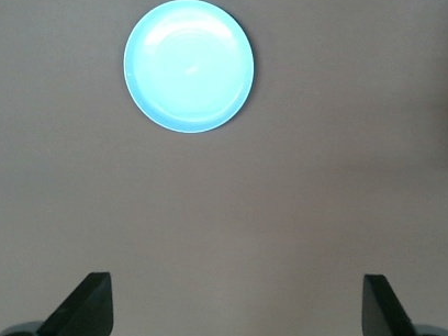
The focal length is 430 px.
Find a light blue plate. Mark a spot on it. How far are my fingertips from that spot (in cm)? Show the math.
Where the fingertips would meet: pixel (237, 298), depth ~ 16.4 cm
Light blue plate: pixel (188, 56), depth ~ 60.5 cm
Ahead = object depth - fingertip depth = 60.5 - 16.4 = 44.1 cm
Right of the fingertips ~ -9.7 cm
Down from the fingertips ~ -17.8 cm
Straight-line distance = sqrt(ahead**2 + right**2 + down**2) = sqrt(44.1**2 + (-9.7)**2 + (-17.8)**2) = 48.5 cm
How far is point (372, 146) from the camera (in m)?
0.620
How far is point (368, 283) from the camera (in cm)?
14.1
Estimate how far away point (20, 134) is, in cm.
64.9
